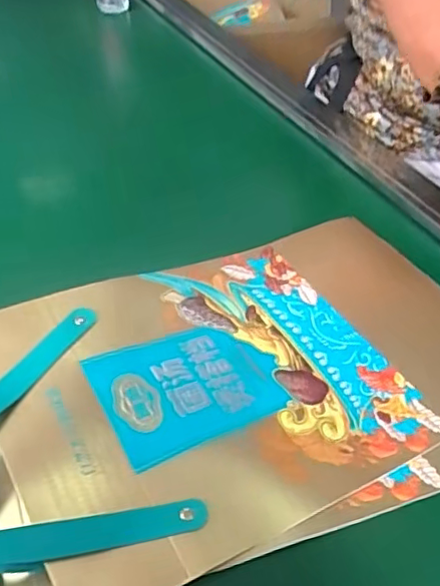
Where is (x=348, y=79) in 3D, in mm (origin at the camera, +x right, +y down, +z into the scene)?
(204, -335, 991)

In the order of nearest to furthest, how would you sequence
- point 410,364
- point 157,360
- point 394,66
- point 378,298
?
1. point 157,360
2. point 410,364
3. point 378,298
4. point 394,66

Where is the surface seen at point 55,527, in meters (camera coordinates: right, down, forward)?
(-0.116, 0.166, 0.399)

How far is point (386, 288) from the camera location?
0.639 metres

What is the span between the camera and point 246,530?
42.8cm

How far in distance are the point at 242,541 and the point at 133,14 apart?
127.9cm

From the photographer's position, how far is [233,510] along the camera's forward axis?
0.436 meters

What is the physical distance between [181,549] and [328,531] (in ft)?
0.371

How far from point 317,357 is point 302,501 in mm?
158

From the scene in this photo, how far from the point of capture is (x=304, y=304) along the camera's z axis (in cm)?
62.3

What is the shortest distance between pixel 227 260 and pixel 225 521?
0.313 m

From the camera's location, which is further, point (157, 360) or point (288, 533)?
point (157, 360)

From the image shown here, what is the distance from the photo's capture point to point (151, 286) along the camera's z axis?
60.3 centimetres

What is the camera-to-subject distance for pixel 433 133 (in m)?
0.917

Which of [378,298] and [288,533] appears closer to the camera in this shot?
[288,533]

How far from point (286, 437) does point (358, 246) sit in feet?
0.896

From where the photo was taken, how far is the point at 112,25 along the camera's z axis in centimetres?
145.5

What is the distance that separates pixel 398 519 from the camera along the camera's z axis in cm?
45.0

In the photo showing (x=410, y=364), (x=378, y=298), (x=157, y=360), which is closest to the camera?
(x=157, y=360)

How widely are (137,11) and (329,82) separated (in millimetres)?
575

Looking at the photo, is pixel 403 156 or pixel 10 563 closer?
pixel 10 563

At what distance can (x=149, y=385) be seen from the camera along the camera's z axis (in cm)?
50.0

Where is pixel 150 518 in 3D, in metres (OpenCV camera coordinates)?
(-0.051, 0.169, 0.424)
